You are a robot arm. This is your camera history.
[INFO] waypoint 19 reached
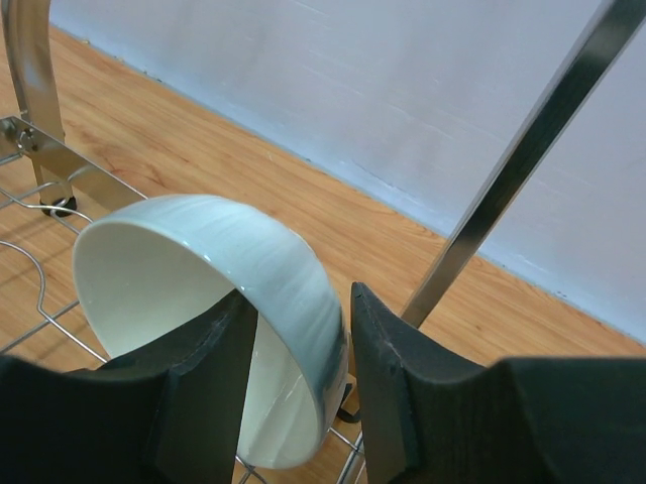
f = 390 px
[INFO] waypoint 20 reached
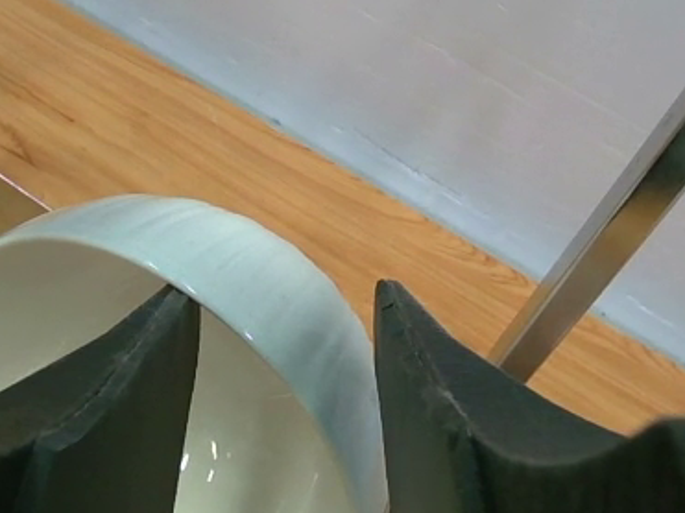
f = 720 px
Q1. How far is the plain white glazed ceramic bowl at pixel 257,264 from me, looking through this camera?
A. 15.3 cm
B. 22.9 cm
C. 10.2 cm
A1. A

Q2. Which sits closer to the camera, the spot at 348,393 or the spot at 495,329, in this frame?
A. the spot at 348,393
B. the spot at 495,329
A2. A

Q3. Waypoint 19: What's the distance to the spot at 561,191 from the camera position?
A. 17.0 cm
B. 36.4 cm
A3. B

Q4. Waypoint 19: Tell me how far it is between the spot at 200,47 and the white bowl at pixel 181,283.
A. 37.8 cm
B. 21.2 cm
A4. A

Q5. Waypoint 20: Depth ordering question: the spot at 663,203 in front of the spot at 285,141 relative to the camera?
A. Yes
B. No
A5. A

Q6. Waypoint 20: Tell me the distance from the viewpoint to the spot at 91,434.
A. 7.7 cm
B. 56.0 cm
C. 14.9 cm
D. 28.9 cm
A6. A

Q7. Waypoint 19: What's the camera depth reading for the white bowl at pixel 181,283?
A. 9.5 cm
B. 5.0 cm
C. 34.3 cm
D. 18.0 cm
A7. D

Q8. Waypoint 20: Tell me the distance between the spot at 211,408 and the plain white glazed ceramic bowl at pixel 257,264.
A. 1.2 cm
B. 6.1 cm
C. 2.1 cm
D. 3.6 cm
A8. B

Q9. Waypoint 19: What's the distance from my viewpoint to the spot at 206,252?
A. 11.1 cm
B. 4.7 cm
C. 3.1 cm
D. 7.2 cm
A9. A

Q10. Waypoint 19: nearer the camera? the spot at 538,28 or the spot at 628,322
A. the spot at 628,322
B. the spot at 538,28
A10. B

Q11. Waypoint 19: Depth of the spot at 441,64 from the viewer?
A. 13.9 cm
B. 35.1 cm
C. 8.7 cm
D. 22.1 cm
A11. B

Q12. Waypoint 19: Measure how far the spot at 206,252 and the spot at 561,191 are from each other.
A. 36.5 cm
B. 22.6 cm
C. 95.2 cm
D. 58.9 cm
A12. A

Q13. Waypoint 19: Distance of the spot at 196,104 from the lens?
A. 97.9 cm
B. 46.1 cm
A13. B

